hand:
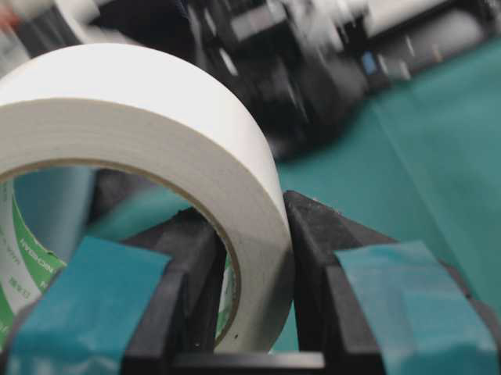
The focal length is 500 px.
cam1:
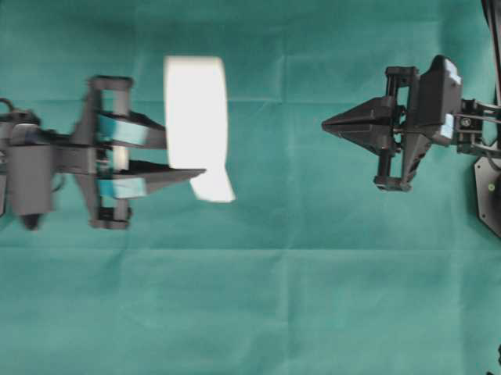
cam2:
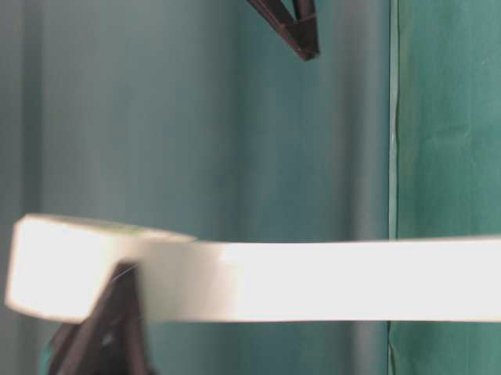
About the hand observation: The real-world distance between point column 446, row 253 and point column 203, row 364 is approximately 0.443 m.
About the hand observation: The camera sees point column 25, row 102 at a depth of 0.082 m.
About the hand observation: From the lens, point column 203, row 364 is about 0.063 m away.
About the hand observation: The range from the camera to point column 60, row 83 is 0.088 m.
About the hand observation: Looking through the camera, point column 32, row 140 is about 0.086 m away.
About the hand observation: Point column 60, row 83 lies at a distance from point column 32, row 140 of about 0.011 m.
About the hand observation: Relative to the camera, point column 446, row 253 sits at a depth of 0.458 m.
